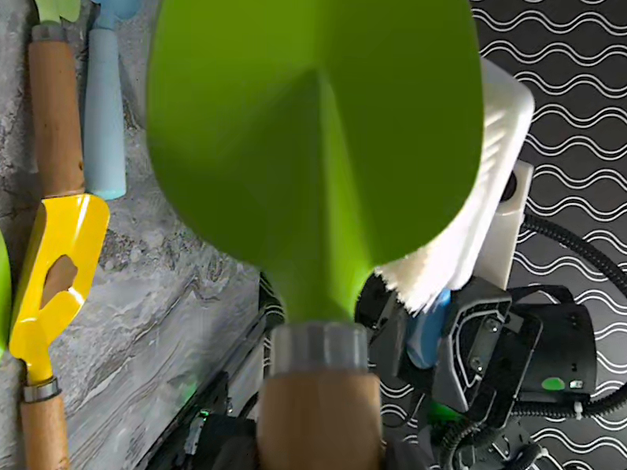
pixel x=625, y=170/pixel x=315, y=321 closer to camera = pixel x=315, y=321
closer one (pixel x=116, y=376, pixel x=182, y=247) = pixel x=116, y=376
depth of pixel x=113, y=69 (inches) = 13.4
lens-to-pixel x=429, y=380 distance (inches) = 11.0
